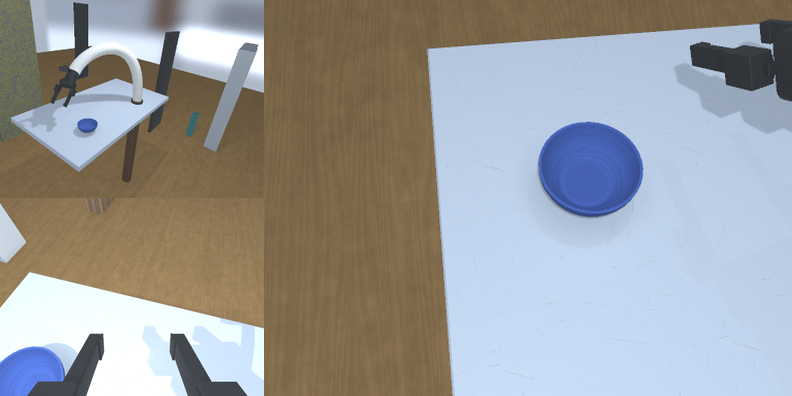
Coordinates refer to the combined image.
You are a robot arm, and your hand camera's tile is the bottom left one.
Q1. Please tell me the depth of point 120,351 as seen from the camera. [meters]
A1. 0.29

Q2. How far back from the lens is the bowl at pixel 20,376 (meters)?
A2. 0.27

Q3. Find the depth of point 31,259. [meters]
A3. 1.60

Q4. Not the pixel distance, the real one: how far is point 88,232 from the bowl at pixel 20,376 (meters)?
A4. 1.74

Q5. Determine whether point 171,303 is positioned farther from the camera than point 235,205. Reply YES or NO.
A5. NO

